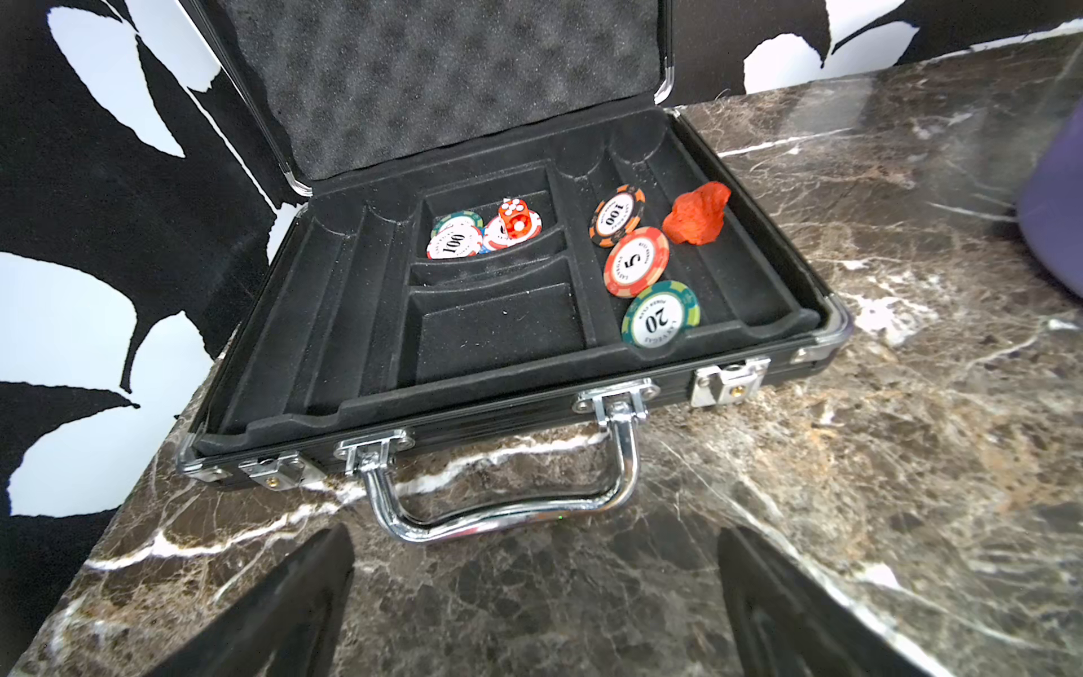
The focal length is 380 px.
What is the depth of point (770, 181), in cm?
26.0
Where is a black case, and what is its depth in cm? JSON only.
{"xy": [392, 354], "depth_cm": 20.4}
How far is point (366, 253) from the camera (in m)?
0.263
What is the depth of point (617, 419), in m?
0.146
